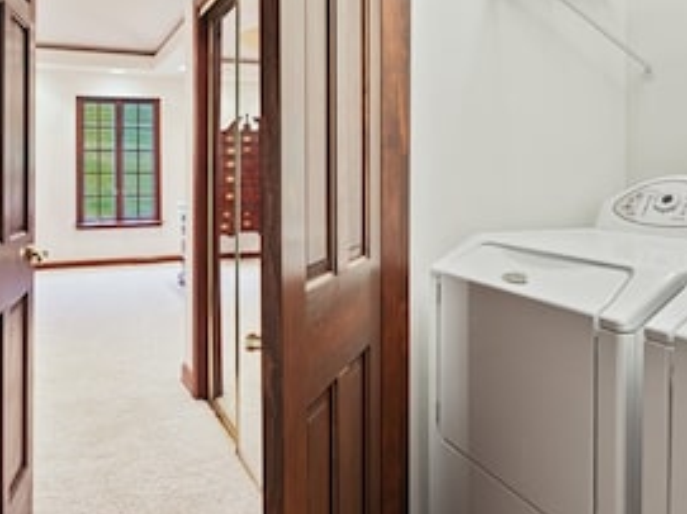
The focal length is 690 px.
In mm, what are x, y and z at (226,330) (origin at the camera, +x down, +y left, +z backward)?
(342, 566, -3538)

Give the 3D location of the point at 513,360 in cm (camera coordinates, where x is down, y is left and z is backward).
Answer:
(22, -38, -155)

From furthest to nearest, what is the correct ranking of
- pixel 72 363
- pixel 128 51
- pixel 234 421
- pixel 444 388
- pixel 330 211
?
pixel 128 51 > pixel 72 363 > pixel 234 421 > pixel 444 388 > pixel 330 211

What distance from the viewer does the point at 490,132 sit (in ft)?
6.45

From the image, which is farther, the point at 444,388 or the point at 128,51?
the point at 128,51

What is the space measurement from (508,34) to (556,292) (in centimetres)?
89

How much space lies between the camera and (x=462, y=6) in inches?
73.8

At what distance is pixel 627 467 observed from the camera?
50.3 inches

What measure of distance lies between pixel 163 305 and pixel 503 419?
17.5ft

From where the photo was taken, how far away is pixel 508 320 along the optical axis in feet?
5.13

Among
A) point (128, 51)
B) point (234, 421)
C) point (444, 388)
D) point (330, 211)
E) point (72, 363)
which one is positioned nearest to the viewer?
point (330, 211)

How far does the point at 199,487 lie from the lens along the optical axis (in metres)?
2.85

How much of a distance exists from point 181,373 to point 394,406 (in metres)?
2.75

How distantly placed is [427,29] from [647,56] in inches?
31.1

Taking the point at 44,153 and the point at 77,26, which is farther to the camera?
the point at 44,153

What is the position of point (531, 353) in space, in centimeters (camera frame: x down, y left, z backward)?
(20, -40, -149)

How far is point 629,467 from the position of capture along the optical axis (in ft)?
4.20

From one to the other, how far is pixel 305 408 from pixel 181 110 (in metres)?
8.70

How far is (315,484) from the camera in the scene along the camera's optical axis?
4.21 feet

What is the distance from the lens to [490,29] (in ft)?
6.31

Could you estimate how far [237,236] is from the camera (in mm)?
3187

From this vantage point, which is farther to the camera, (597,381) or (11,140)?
(11,140)

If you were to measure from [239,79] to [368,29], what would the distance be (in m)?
1.82
